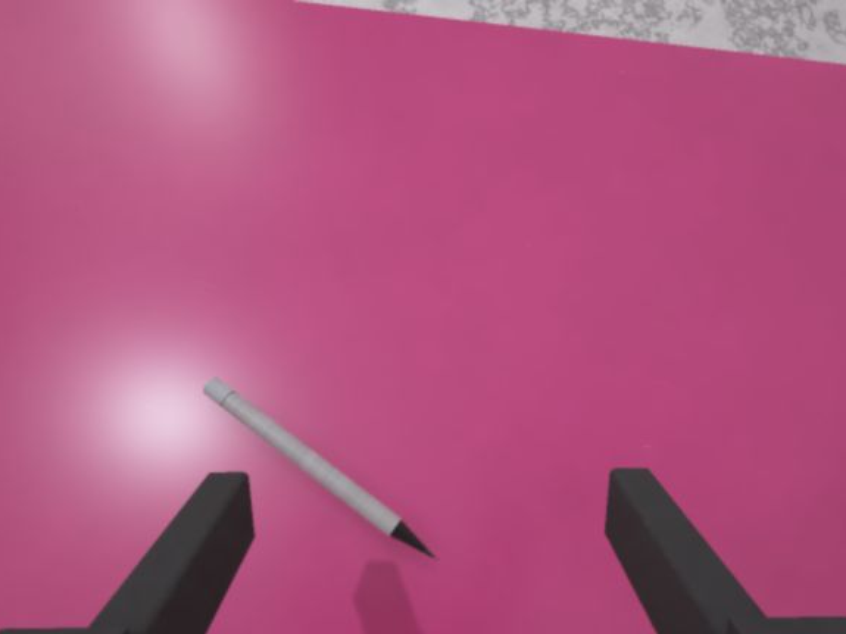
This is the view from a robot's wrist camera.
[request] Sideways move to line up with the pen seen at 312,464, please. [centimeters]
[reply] Probably 5.2 cm to the left.
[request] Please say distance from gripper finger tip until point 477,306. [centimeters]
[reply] Roughly 14.1 cm.
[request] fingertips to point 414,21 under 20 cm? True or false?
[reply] false
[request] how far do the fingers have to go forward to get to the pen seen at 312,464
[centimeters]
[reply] I'd say 7.6 cm.
